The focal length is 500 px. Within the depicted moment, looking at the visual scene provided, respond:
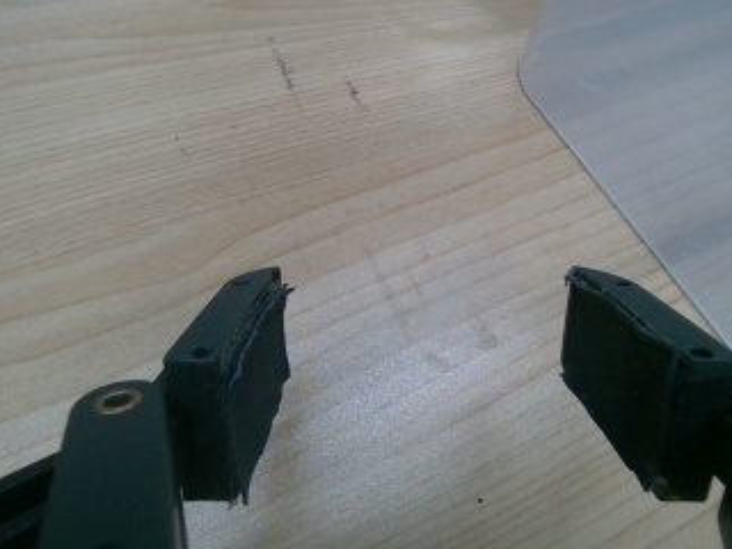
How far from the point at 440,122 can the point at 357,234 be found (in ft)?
0.186

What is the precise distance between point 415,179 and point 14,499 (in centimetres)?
13.4

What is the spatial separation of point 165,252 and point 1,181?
0.194ft

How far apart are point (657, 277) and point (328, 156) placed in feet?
0.370

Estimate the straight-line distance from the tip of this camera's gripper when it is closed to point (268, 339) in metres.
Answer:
0.038

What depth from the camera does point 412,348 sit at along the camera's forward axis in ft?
0.454

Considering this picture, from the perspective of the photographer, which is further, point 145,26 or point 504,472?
point 145,26

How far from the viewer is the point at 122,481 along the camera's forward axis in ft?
0.175

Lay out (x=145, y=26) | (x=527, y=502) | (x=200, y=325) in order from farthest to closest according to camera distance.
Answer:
1. (x=145, y=26)
2. (x=527, y=502)
3. (x=200, y=325)

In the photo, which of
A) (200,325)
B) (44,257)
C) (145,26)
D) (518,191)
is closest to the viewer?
(200,325)

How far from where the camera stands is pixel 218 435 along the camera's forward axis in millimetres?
70

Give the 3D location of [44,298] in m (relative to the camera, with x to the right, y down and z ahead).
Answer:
(-0.089, 0.007, 0.138)

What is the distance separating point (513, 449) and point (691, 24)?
206 mm

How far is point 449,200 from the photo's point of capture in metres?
0.162

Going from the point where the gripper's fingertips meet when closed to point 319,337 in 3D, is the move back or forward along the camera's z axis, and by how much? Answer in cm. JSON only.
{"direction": "forward", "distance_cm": 2.5}

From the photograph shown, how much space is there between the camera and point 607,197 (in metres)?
0.167

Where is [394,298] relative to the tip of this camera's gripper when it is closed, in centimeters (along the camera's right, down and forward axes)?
(-0.3, 0.0, 3.1)

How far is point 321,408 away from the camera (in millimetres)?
129

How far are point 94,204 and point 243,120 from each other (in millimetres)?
55

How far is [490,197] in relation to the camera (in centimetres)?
16.4

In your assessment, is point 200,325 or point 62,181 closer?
point 200,325

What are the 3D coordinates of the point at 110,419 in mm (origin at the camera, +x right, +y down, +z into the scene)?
(-32, 18, 63)

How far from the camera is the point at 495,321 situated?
5.64 inches

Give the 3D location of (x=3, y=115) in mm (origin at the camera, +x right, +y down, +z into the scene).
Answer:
(-121, -53, 167)

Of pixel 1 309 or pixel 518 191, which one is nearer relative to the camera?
pixel 1 309

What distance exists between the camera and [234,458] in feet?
0.234

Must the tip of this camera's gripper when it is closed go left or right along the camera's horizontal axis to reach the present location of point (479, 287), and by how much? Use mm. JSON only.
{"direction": "right", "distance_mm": 22}
